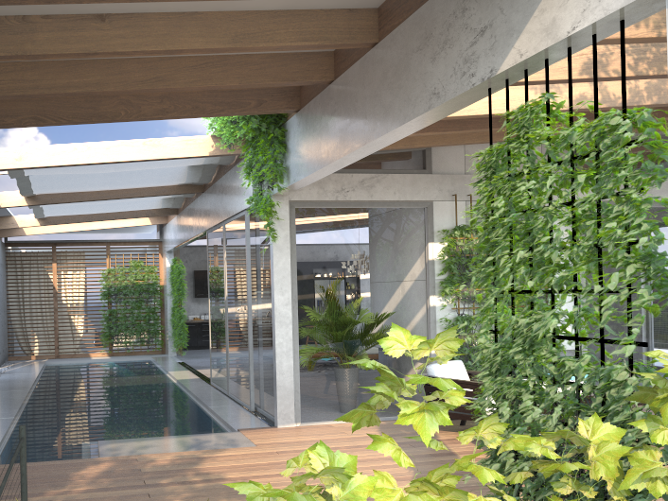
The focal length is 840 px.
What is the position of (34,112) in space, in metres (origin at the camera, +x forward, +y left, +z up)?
(7.79, 2.80, 1.30)

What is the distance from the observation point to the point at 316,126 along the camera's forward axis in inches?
311

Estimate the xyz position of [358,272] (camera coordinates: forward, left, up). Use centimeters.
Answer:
(1010, -29, -27)

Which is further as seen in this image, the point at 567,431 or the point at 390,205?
the point at 390,205

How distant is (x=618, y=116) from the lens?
370cm

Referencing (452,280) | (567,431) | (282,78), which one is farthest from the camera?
(452,280)

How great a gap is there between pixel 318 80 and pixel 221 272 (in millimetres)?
6457

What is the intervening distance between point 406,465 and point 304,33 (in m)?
4.55

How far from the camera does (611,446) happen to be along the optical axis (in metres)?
2.61

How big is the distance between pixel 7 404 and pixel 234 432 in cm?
486

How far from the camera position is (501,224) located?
4.64 meters

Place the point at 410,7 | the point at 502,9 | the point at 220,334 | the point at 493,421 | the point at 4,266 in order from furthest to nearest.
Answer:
the point at 4,266, the point at 220,334, the point at 410,7, the point at 502,9, the point at 493,421

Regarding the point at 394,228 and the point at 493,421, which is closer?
the point at 493,421

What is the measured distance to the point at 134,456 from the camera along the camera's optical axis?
8092 mm

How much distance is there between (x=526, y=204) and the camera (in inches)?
169

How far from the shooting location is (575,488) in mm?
2758

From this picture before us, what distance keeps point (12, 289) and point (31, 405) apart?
9695mm

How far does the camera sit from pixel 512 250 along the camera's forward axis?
15.1 ft

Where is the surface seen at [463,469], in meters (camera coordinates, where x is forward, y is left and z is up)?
(2.24, -0.34, -0.59)

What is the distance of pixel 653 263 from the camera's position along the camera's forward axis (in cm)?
350

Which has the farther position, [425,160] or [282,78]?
[425,160]

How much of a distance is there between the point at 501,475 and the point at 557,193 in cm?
212

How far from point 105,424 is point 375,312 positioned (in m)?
3.82
